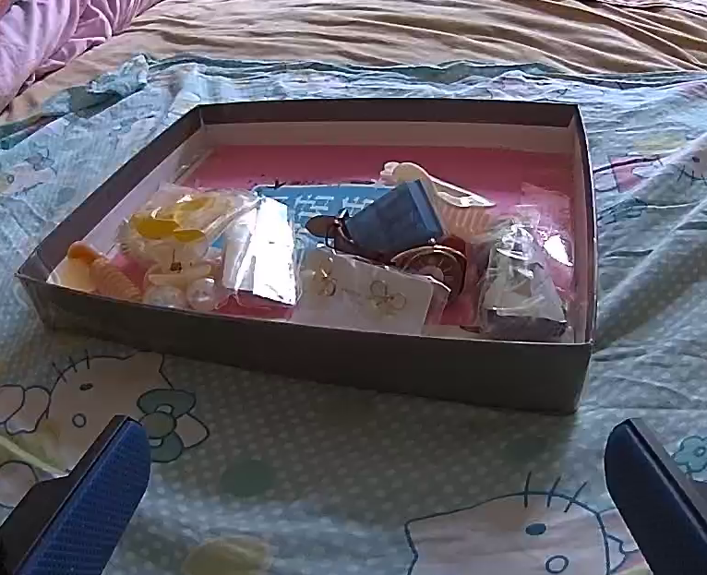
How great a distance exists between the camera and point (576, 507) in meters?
0.184

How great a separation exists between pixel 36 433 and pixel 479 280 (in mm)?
234

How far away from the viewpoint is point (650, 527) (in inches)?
3.40

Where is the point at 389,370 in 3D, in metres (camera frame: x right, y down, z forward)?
(0.015, 0.034, 0.230)

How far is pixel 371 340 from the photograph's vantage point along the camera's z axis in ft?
0.714

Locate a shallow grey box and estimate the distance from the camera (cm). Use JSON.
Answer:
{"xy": [309, 349], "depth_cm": 23.3}

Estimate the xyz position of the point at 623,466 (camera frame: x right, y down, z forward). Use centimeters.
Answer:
(5.4, 3.7, 10.1)

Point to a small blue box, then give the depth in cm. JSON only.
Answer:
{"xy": [406, 215], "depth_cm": 26.7}

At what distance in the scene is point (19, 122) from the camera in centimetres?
60.3

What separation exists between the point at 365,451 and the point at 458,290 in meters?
0.095

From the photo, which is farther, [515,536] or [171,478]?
[171,478]

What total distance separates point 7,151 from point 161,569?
574mm

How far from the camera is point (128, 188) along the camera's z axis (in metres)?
0.378

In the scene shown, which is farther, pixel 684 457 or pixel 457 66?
pixel 457 66

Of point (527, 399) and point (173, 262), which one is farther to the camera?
point (173, 262)

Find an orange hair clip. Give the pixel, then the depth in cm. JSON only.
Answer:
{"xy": [101, 270], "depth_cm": 31.2}

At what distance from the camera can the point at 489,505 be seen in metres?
0.191

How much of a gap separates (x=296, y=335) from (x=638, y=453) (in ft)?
0.510

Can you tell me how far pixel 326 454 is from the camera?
221 millimetres

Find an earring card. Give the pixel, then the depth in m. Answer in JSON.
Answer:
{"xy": [374, 293], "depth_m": 0.253}

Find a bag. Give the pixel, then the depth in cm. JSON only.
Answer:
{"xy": [521, 280], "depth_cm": 23.8}

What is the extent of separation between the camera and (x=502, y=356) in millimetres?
206
